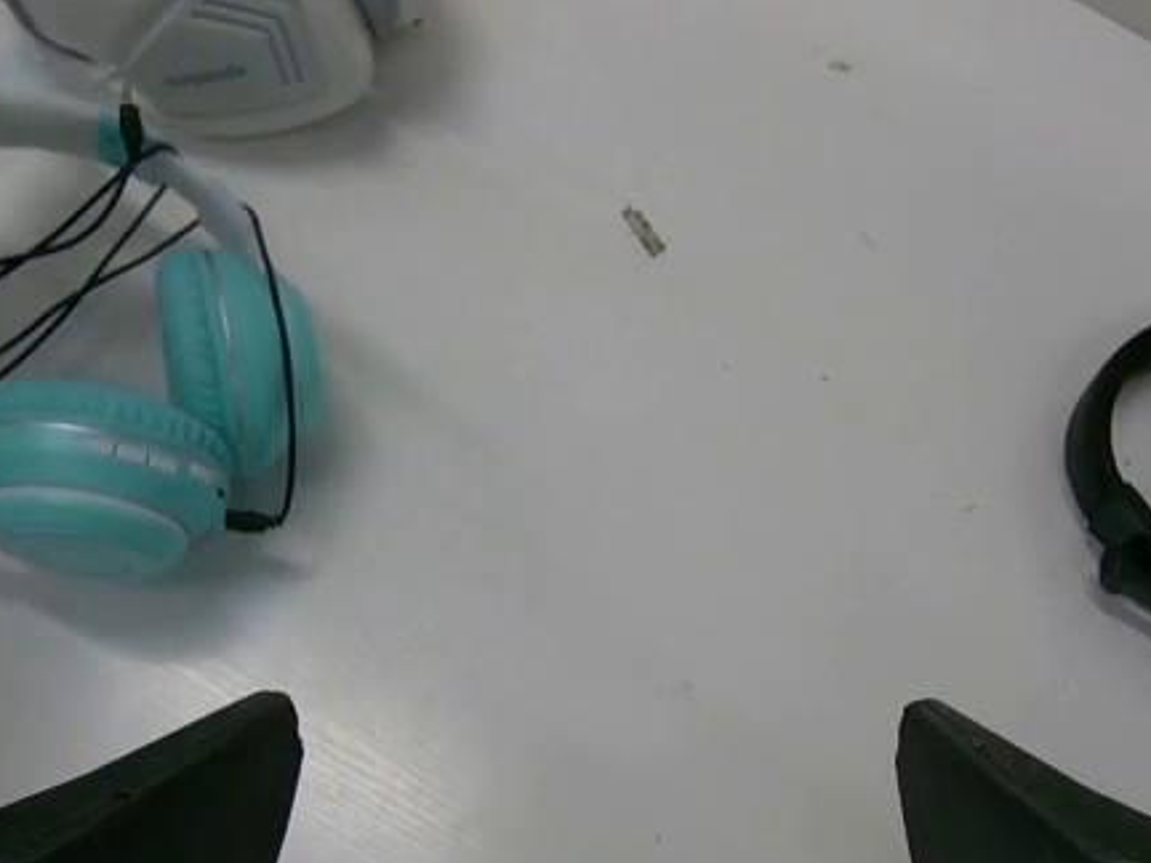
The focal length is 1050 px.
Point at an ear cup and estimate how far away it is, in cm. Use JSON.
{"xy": [105, 480], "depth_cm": 34.4}
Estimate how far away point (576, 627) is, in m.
0.430
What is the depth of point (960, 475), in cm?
48.4
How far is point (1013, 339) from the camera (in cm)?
51.8
